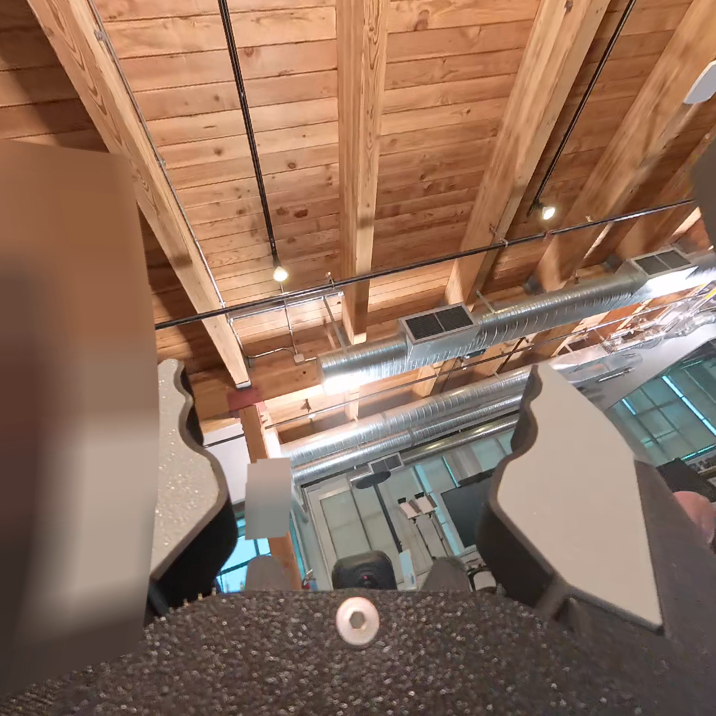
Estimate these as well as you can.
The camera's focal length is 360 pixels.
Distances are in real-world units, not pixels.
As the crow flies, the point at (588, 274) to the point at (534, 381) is 5.58 metres.
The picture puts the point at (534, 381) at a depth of 0.11 metres.
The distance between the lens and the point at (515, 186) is 2.74 metres.
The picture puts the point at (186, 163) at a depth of 2.17 metres.
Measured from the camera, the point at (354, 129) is 2.09 metres away.
